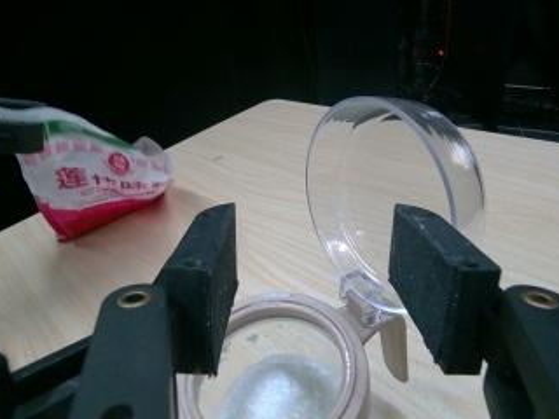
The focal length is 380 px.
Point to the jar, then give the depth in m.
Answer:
(289,367), 0.178 m

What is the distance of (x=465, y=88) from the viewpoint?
1.766 metres

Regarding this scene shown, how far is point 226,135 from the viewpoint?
1.975 feet

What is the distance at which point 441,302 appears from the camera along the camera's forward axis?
7.6 cm

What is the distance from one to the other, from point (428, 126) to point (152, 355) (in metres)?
0.094

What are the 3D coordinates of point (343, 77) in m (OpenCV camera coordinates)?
(0.270, -0.560, 1.605)

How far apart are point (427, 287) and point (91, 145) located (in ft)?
1.098

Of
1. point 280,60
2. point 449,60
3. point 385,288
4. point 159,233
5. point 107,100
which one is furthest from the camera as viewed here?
point 449,60

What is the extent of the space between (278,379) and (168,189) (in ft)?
1.163

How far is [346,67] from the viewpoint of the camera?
158.1 cm

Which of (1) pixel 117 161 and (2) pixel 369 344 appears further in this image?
(1) pixel 117 161

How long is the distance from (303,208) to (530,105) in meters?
2.053

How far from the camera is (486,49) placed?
1.549 metres

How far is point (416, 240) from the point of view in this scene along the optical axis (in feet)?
0.289

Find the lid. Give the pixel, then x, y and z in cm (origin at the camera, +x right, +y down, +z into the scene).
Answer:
[393,175], at (4.7, -1.4, 15.5)

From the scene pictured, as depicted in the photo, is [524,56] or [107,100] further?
[524,56]

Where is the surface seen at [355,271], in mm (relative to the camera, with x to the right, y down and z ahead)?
(33, 27, 166)

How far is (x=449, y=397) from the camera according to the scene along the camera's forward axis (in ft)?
0.718

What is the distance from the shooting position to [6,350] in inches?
11.99

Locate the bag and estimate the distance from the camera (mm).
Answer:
(100, 187), 361 mm
